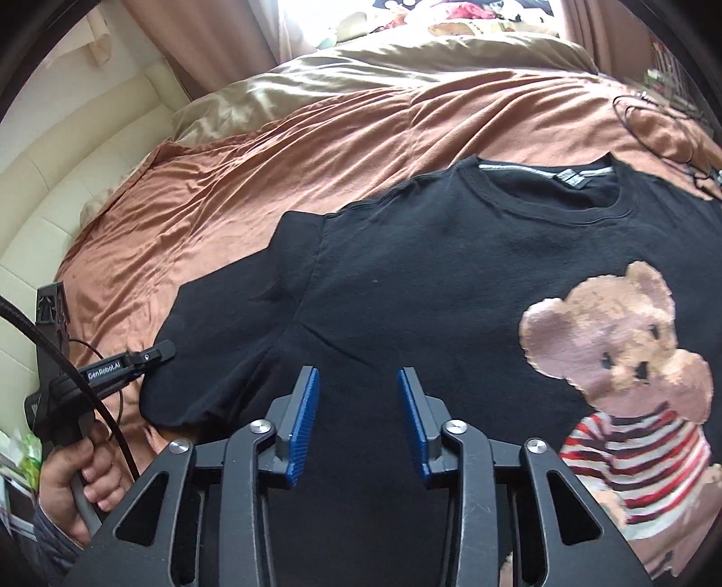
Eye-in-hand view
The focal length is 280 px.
<question>Say the depth of the black T-shirt at pixel column 429, row 280.</question>
<answer>Roughly 20.7cm.</answer>
<question>Could you tell me how far apart the black T-shirt at pixel column 429, row 280 and the tan duvet at pixel column 361, row 67 really are?</question>
<answer>roughly 70.0cm</answer>
<question>In this picture, how far from the camera is the tan duvet at pixel column 361, row 67?</question>
<answer>Close to 55.3cm.</answer>
<question>What's the range from the camera to the spot at pixel column 576, row 162?</question>
<answer>It's roughly 23.0cm from the lens.</answer>
